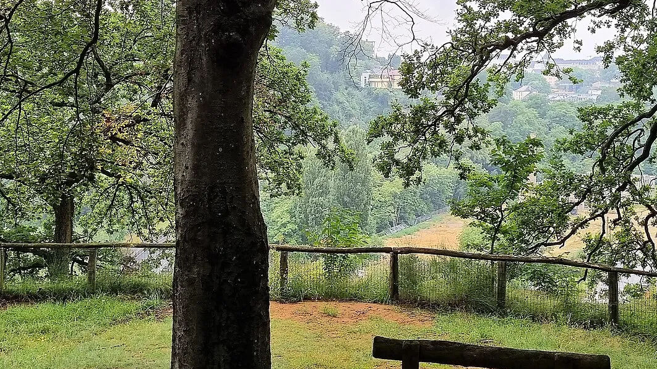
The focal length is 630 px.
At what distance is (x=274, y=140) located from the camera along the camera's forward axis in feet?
42.7

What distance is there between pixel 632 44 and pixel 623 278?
429 centimetres

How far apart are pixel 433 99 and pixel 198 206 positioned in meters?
7.80

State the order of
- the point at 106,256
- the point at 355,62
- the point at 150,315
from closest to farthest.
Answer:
the point at 355,62, the point at 150,315, the point at 106,256

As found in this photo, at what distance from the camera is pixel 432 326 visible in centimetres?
1017

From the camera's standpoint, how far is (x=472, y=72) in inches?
434

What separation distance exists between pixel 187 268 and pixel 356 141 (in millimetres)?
40422

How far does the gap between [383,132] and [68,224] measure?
7.67m

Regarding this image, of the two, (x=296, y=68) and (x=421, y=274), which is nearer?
(x=421, y=274)

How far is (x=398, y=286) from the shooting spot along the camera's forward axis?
11.9 metres

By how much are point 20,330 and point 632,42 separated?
1159cm

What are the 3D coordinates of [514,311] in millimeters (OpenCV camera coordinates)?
(3151, 2144, 11207)

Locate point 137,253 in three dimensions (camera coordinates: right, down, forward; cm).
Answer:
(-392, 138, 1268)

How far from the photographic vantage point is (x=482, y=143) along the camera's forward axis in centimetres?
1243

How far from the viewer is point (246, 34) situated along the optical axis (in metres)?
4.74

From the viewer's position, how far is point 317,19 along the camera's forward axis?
1176 cm

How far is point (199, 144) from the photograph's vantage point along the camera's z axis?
476cm

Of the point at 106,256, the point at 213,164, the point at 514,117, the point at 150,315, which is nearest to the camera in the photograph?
the point at 213,164

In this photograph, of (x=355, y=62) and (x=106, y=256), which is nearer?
(x=355, y=62)

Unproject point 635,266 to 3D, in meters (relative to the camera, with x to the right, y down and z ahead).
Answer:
(5.17, 1.35, 11.18)

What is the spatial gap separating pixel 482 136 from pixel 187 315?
859 centimetres

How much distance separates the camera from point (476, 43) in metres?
11.0

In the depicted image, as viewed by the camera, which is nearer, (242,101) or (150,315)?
(242,101)
